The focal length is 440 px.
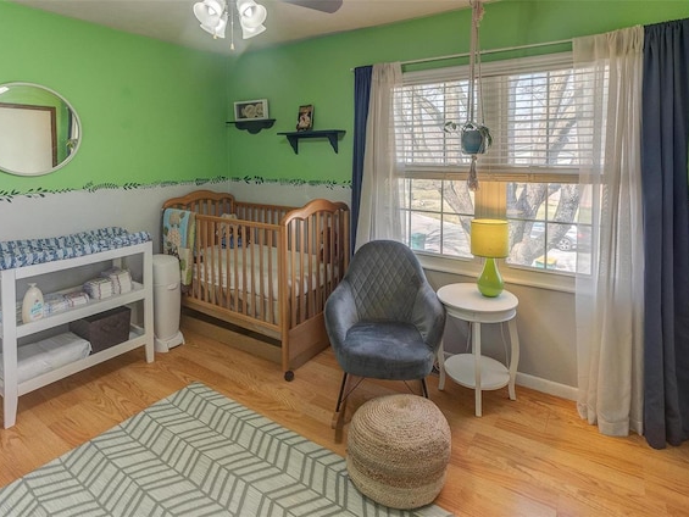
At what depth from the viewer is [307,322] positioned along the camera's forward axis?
3015 mm

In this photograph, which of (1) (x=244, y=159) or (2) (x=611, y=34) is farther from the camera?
(1) (x=244, y=159)

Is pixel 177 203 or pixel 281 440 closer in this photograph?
pixel 281 440

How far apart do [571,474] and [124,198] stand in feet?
10.6

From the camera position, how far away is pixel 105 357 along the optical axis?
2706 millimetres

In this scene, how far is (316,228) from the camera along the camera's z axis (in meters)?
3.00

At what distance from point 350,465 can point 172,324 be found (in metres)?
1.89

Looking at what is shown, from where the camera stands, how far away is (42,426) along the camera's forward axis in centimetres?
226

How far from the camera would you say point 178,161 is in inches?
140

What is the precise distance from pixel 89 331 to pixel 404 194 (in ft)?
7.19

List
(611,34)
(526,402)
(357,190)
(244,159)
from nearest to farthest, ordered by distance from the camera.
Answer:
1. (611,34)
2. (526,402)
3. (357,190)
4. (244,159)

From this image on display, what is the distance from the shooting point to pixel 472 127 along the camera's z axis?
2375mm

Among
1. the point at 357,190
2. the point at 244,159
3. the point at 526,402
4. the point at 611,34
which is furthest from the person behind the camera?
the point at 244,159

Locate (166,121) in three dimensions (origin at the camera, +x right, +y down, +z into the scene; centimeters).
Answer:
(-141, -109, 343)

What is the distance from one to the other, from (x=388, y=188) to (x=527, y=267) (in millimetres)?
1001

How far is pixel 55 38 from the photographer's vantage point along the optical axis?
8.81 feet

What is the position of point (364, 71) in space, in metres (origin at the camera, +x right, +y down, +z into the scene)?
(0.13, -1.26, 2.95)

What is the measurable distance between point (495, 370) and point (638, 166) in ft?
4.30

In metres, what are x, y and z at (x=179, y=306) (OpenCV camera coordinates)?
(-1.24, 0.36, 3.26)

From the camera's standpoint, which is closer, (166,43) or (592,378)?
(592,378)

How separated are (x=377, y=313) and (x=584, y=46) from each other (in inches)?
70.2

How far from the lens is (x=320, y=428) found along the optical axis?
2.29 meters

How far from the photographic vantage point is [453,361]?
273cm
